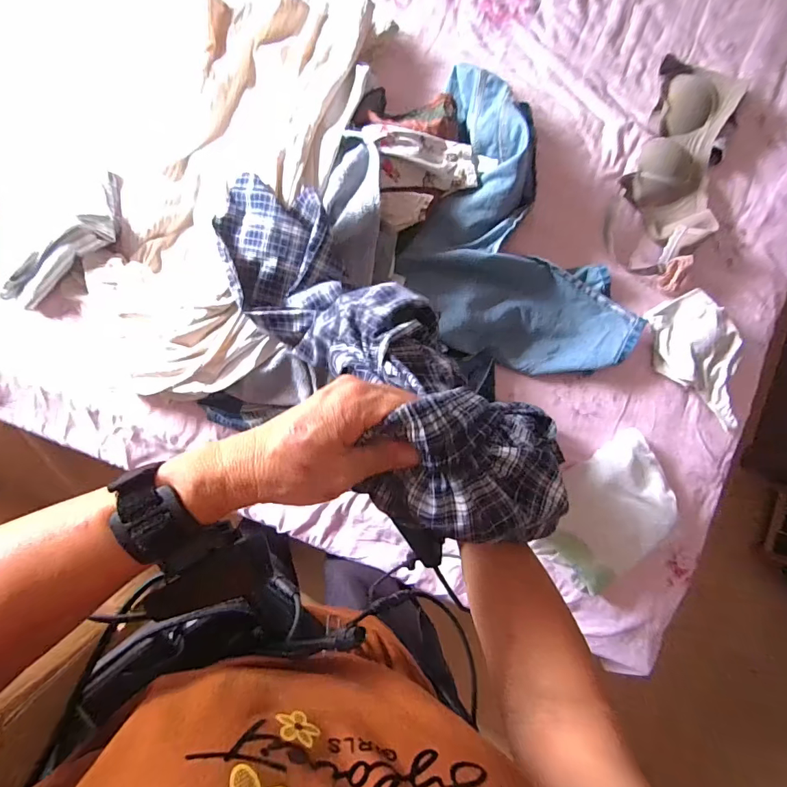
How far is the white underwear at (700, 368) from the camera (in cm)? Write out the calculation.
Edge pixels: (647, 312), (735, 429)
Actual size ≈ 26.5 cm
Size in pixels = sqrt((735 - 647)^2 + (429 - 312)^2) = 146 px
Focal length ≈ 420 px
Depth = focal length * actual size / size in pixels = 420 * 26.5 / 146 = 76.2 cm
